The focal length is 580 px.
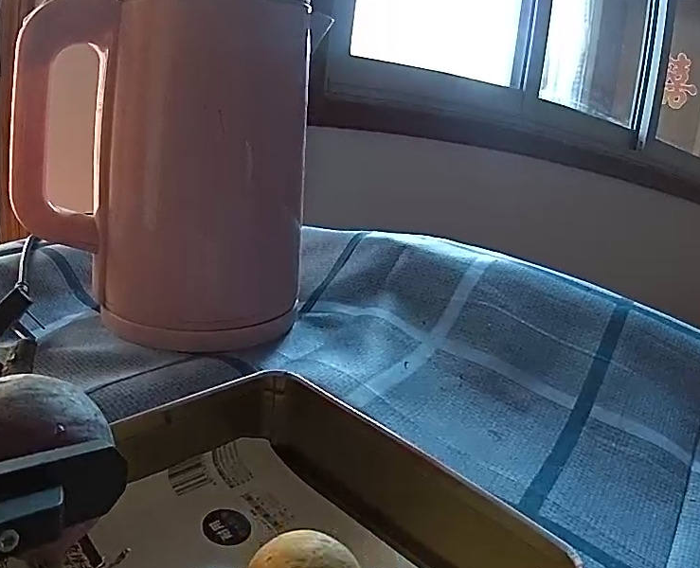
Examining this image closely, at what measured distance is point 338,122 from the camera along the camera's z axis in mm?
1136

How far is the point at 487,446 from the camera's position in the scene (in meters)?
0.286

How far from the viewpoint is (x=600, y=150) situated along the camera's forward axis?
4.833ft

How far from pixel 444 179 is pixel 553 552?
1.184m

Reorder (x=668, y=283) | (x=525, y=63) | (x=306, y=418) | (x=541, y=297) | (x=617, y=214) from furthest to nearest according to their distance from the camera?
(x=668, y=283) → (x=617, y=214) → (x=525, y=63) → (x=541, y=297) → (x=306, y=418)

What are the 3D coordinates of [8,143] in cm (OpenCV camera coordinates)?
(-58.4, -28.6, 88.8)

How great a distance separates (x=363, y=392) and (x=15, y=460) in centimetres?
22.3

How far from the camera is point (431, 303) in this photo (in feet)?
1.289

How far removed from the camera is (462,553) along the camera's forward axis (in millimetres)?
185

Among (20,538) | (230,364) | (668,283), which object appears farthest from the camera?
(668,283)

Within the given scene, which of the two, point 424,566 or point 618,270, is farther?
point 618,270

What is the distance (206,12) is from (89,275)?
22.1 centimetres

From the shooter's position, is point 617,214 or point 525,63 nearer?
point 525,63

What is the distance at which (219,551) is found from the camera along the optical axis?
191mm

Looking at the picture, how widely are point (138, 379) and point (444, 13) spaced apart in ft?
4.077

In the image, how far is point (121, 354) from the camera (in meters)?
0.325

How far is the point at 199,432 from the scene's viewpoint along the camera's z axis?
21.8 cm

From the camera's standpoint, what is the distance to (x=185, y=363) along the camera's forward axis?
1.036 ft

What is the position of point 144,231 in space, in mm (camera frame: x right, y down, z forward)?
(-120, -35, 332)

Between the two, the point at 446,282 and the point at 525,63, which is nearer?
the point at 446,282

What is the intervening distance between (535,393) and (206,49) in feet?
0.885

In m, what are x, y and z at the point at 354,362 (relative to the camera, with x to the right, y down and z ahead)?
(0.003, 0.046, 0.344)

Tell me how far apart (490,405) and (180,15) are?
279mm
